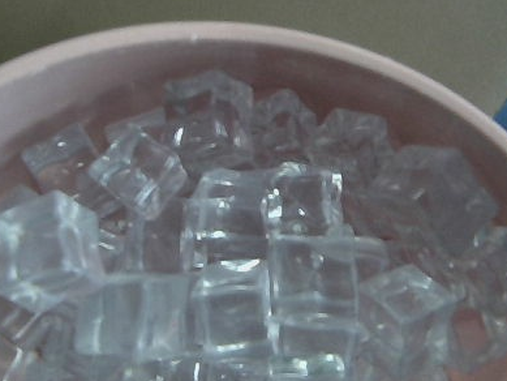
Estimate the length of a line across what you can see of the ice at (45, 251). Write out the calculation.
True size ≈ 2.7 cm
Opposite edges: (25, 204), (65, 297)
Size in the image = sqrt((65 - 25)^2 + (297 - 204)^2) = 101 px
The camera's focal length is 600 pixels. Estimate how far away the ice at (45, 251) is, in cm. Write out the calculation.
Depth = focal length * true size / size in the image = 600 * 2.7 / 101 = 16.0 cm
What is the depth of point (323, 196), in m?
0.17
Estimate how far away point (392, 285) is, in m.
0.17
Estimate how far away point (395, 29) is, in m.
0.22
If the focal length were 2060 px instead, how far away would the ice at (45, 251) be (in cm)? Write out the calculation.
Depth = focal length * true size / size in the image = 2060 * 2.7 / 101 = 55.1 cm
